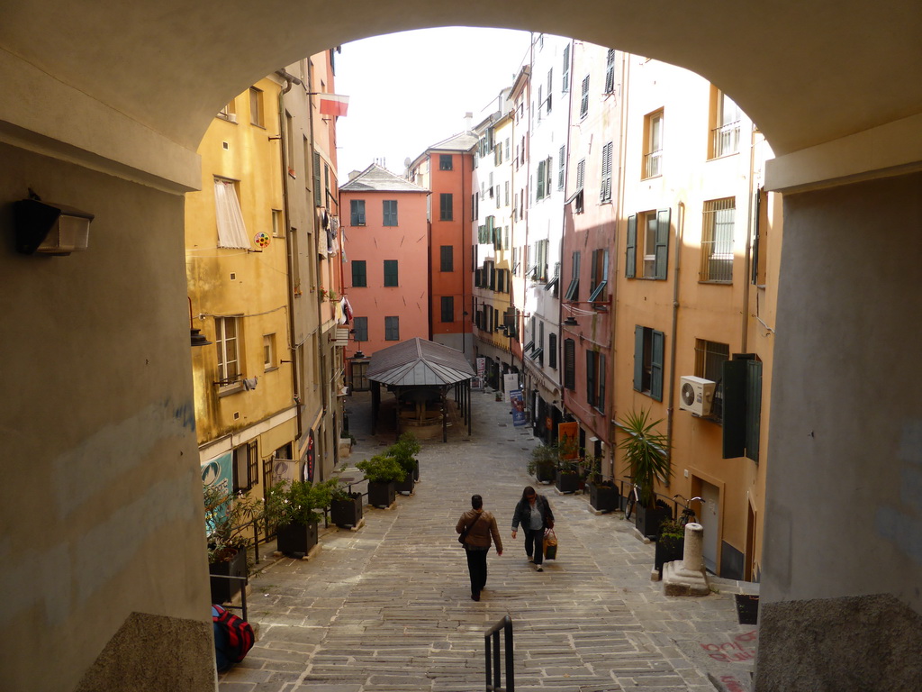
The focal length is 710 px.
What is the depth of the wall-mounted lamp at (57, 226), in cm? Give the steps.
Opposite edges: (12, 218), (94, 218)
Real size ≈ 36.7 cm
Apparent size = 94 - 12 = 82 px
Distance = focal length * real size / apparent size = 710 * 36.7 / 82 = 317.8 cm
